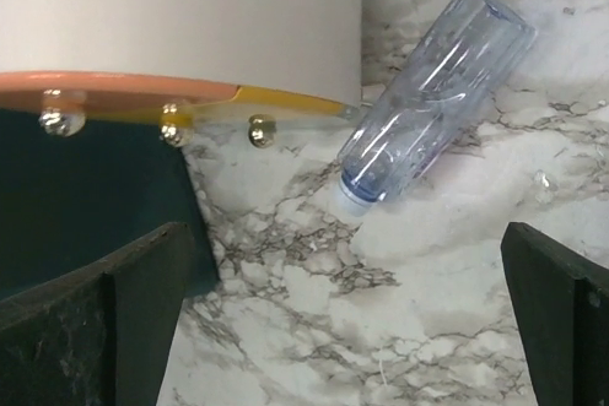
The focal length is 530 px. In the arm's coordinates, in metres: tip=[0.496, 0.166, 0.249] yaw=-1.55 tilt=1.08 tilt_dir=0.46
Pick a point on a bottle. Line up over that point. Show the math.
Bottle: pixel (474, 45)
Spot straight below the gripper: (584, 208)
Offset right in the image ≈ -0.066 m
Offset up in the image ≈ 0.111 m
Image right, in the arm's axes = (cos(yaw), sin(yaw)) = (cos(-1.55), sin(-1.55)) = (0.021, -1.000)
Image up, in the arm's axes = (-sin(yaw), cos(yaw)) = (1.000, 0.021)
Move = offset right * image right + offset up * image up = -0.066 * (0.021, -1.000) + 0.111 * (1.000, 0.021) = (0.110, 0.068) m
Goal = tip + move = (0.496, 0.166) + (0.110, 0.068) = (0.606, 0.234) m
Length of the move = sqrt(0.110^2 + 0.068^2) = 0.129 m
Already lined up (within 0.02 m)? 0.129 >= 0.02, so no
